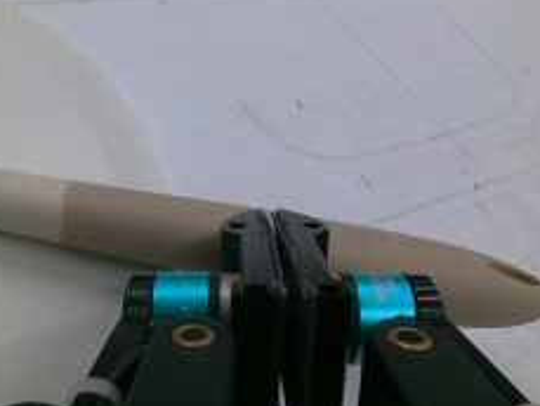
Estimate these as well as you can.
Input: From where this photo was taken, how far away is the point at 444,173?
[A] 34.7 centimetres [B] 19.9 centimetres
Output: [B]
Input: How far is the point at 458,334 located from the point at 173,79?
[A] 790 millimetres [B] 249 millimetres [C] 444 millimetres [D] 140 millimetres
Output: [D]
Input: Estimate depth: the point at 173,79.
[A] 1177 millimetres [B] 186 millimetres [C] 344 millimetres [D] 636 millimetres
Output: [B]
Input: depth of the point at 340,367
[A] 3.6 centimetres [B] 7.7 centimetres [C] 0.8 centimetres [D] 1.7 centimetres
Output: [B]
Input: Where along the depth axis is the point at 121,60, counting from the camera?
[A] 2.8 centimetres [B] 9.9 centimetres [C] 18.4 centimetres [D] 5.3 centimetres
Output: [C]
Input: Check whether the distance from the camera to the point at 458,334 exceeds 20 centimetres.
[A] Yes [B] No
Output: [B]
